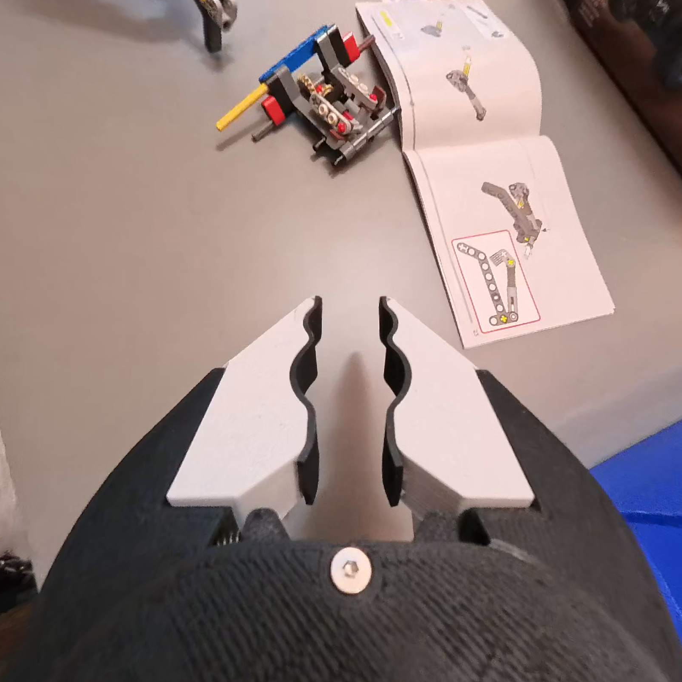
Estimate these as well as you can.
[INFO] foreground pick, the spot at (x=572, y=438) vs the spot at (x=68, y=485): The spot at (x=68, y=485)
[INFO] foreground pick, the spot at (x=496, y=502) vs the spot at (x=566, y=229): The spot at (x=496, y=502)
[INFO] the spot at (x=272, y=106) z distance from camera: 205 millimeters
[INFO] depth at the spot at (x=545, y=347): 201 millimeters
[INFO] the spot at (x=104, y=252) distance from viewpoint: 191 millimeters
